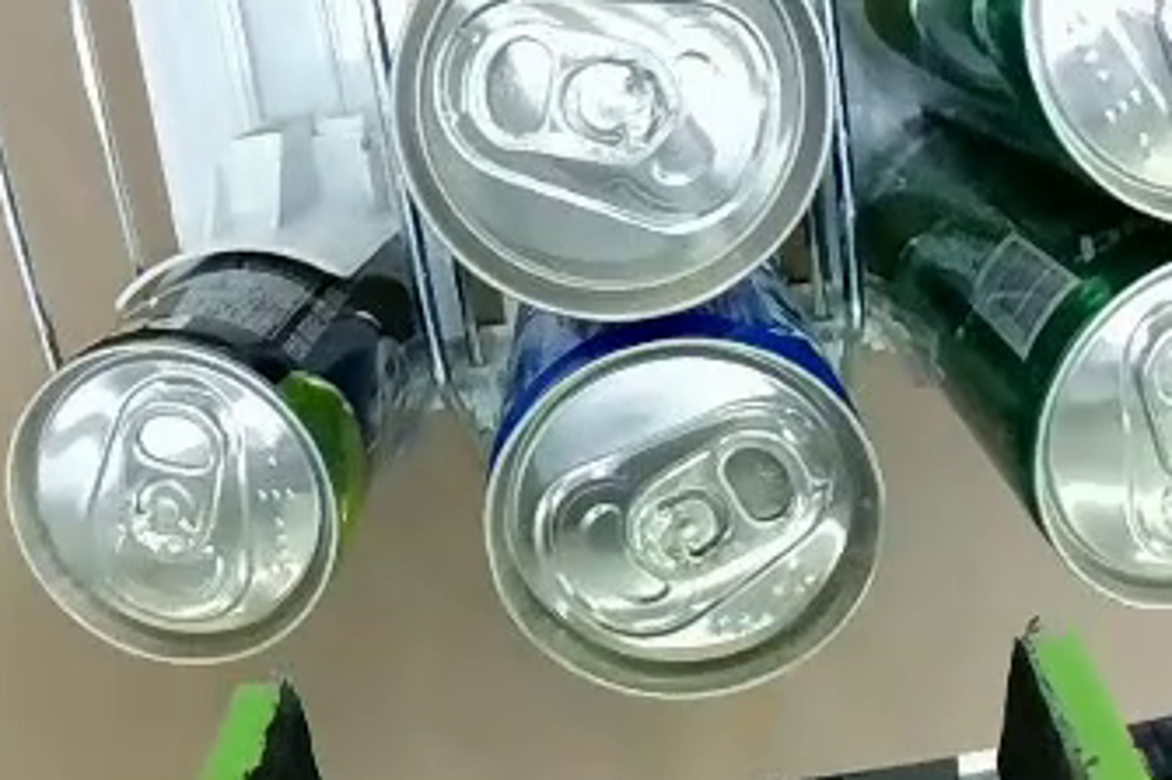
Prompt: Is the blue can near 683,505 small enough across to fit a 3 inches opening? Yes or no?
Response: yes

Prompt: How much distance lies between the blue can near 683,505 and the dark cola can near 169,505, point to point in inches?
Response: 3.0

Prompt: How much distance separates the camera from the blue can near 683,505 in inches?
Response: 6.3

